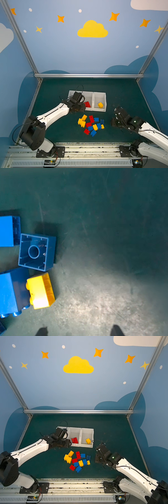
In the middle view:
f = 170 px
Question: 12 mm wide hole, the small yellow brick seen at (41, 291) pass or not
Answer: no

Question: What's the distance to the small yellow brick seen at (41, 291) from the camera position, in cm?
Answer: 18.2

